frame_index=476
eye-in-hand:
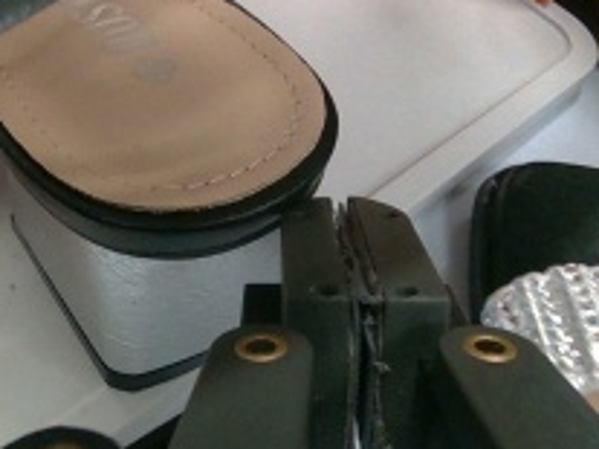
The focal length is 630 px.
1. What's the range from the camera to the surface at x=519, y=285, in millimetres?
That's 138 mm.
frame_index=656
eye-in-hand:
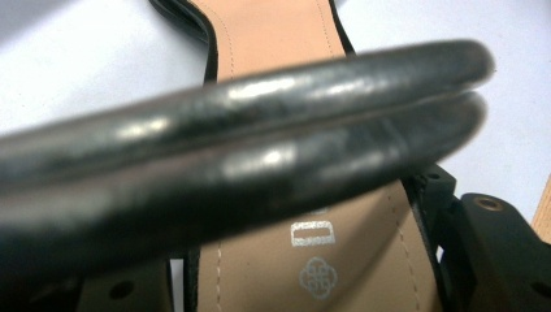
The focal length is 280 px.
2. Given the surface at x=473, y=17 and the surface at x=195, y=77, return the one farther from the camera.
Probably the surface at x=473, y=17.
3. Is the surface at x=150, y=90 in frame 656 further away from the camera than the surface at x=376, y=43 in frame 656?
No
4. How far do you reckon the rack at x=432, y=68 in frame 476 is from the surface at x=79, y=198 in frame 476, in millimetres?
140 mm or so.
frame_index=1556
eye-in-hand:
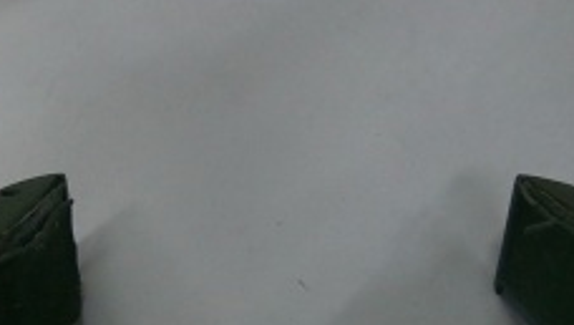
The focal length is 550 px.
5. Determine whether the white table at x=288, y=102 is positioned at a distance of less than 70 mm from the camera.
No
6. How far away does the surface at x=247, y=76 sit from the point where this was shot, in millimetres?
The surface at x=247, y=76 sits about 129 mm away.
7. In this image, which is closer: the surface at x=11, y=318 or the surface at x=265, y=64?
The surface at x=11, y=318 is closest.
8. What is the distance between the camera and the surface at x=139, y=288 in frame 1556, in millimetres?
That's 101 mm.
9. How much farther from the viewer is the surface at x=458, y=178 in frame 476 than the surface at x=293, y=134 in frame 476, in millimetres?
Close to 77 mm.
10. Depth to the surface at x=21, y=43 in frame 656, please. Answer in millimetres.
Looks like 122 mm.
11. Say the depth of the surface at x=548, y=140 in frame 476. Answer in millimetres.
Roughly 206 mm.
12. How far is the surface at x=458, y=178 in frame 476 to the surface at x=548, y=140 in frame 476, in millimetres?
The distance is about 48 mm.
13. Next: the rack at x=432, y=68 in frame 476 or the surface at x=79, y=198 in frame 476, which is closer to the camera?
I'd say the surface at x=79, y=198 in frame 476.
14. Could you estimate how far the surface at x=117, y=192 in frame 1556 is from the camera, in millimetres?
It's 111 mm away.
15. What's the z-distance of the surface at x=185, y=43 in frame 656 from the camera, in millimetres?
131 mm from the camera.
